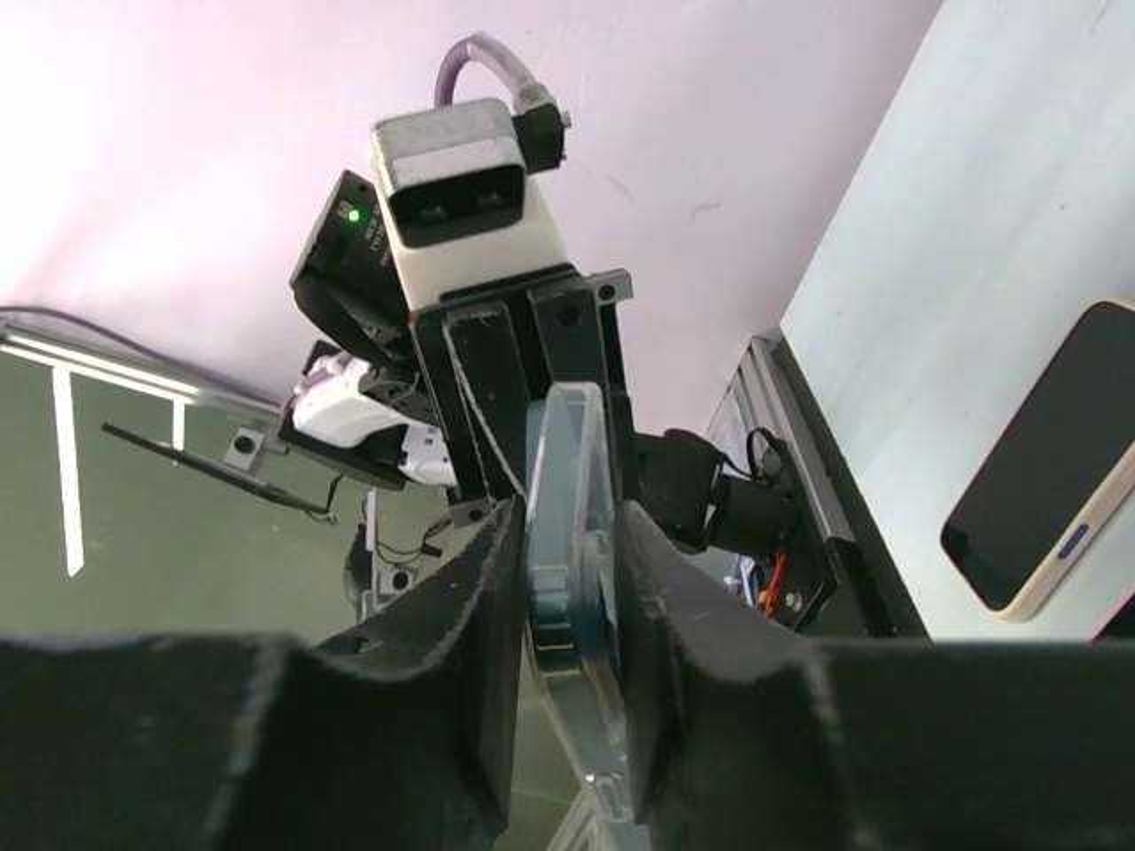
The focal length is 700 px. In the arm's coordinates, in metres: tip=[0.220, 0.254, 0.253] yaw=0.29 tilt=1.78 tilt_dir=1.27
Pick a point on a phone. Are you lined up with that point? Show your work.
Phone: pixel (1057, 474)
Going straight down, the gripper lands: right of the image
Gap right in the image ≈ 0.035 m (as if seen from straight overhead; perspective puts the point's pixel left of the landing spot)
Gap up in the image ≈ 0.158 m
Image right, in the arm's axes = (cos(yaw), sin(yaw)) = (cos(0.29), sin(0.29)) = (0.958, 0.286)
Image up, in the arm's axes = (-sin(yaw), cos(yaw)) = (-0.286, 0.958)
Move = gap right × image right + gap up × image up = 0.035 × (0.958, 0.286) + 0.158 × (-0.286, 0.958) = (-0.012, 0.161) m
Target = tip + move = (0.220, 0.254) + (-0.012, 0.161) = (0.208, 0.415) m
Length of the move = √((-0.012)² + 0.161²) = 0.161 m
Lined up (within 0.02 m)? 0.161 ≥ 0.02, so no
